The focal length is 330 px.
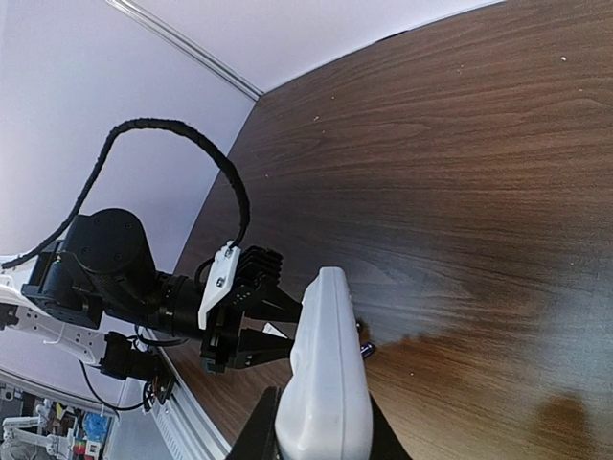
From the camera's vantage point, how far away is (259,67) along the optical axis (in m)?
0.811

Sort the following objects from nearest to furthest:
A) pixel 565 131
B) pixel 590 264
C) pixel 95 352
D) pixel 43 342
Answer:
pixel 590 264 < pixel 565 131 < pixel 95 352 < pixel 43 342

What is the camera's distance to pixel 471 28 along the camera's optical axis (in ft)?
1.205

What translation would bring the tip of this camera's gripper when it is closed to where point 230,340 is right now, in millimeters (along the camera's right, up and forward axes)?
(-69, -40, 163)

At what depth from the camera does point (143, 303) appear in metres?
0.248

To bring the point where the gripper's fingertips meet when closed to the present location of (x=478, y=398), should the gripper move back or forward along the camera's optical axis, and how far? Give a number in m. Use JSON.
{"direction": "forward", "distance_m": 0.106}

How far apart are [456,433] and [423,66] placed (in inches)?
17.58

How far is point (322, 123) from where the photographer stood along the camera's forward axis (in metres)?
0.543

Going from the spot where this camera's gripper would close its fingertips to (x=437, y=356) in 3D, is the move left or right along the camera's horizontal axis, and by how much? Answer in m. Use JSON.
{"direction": "right", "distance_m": 0.102}

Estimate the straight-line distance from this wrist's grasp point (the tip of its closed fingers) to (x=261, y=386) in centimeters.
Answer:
31.5

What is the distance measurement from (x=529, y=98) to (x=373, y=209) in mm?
217

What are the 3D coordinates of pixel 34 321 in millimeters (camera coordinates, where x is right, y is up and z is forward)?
(-436, -148, 369)

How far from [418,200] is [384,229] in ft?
0.155

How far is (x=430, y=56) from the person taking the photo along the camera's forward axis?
409 millimetres

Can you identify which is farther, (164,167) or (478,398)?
(164,167)

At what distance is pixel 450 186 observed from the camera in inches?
11.85

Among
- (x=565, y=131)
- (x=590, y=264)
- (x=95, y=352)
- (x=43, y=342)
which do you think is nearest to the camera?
(x=590, y=264)

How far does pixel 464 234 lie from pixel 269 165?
42.7cm

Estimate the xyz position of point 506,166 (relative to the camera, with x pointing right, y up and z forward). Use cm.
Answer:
(18.2, 5.7, 26.2)

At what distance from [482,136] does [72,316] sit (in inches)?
17.51

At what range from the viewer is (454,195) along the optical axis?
29.4 cm

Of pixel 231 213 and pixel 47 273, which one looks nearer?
pixel 47 273

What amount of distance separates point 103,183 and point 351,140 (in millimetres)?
612

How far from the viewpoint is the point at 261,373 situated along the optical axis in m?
0.377

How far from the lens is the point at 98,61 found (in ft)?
2.100

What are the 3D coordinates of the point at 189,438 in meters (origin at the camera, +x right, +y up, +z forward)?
(-0.195, -0.336, 0.420)

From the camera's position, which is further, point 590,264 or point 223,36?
point 223,36
